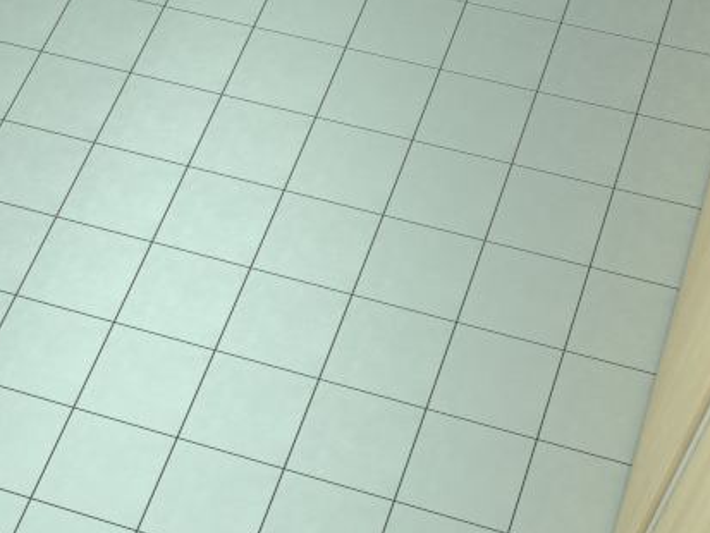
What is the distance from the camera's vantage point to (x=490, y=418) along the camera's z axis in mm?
4265

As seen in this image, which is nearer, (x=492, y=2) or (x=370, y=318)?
(x=370, y=318)

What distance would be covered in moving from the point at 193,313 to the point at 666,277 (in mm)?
1417

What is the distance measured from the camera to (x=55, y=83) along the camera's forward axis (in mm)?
5003

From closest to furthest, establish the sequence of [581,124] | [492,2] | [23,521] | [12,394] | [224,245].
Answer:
[23,521] → [12,394] → [224,245] → [581,124] → [492,2]

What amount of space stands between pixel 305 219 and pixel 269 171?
0.22 m

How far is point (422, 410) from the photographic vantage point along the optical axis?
4.27 meters

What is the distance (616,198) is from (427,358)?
85cm

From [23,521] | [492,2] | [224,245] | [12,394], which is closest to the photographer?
[23,521]

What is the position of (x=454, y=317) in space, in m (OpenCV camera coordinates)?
(0.29, 0.16, 4.48)

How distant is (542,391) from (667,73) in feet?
4.38

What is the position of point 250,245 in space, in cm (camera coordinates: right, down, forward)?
(-33, -6, 462)

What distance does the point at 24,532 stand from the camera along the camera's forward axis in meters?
3.94

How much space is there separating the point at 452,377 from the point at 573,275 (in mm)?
526

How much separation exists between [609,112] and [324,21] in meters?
1.00

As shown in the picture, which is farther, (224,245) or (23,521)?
(224,245)

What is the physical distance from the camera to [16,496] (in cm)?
401

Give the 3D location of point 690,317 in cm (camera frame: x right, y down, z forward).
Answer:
(84, 14, 388)

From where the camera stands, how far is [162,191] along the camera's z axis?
15.5 ft

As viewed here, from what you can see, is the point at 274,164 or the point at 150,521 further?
the point at 274,164

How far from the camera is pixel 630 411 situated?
14.1ft

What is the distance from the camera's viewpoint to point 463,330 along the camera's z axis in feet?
14.6

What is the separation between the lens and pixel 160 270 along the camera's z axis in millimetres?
4535
